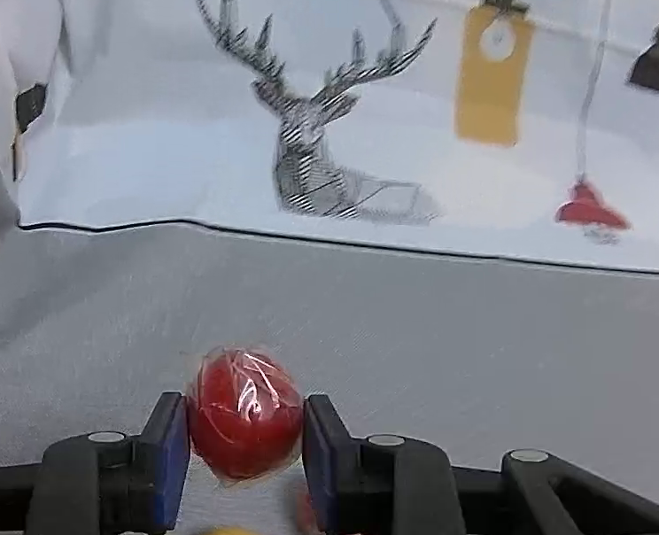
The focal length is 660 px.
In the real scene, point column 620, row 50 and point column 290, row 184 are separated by 32.2cm, point to point.
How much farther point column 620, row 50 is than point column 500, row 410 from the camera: 16.2cm.
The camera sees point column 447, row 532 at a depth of 7.6cm.
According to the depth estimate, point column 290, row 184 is 46.8cm from the camera.
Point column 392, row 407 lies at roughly 34.4cm from the camera.
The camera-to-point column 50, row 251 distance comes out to 35.8cm.
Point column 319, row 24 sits 47.3cm from the camera.
